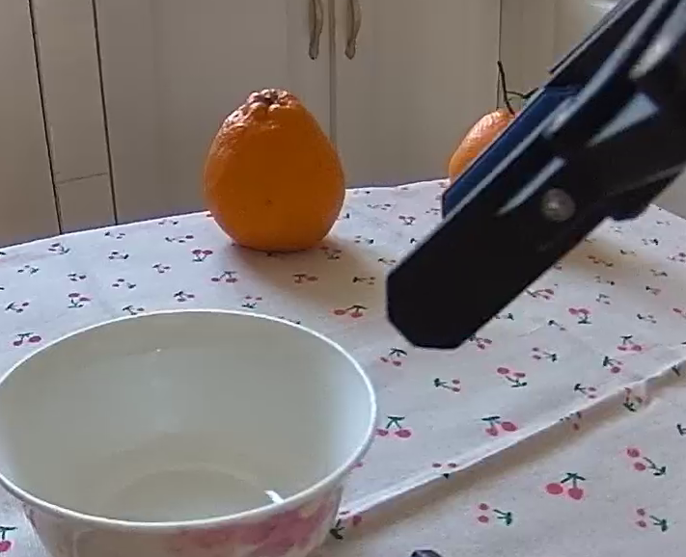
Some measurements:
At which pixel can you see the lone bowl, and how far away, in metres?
(178, 460), 0.238 meters
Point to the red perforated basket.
red perforated basket not found
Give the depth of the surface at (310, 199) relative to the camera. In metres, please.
0.407
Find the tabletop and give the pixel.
(535, 436)
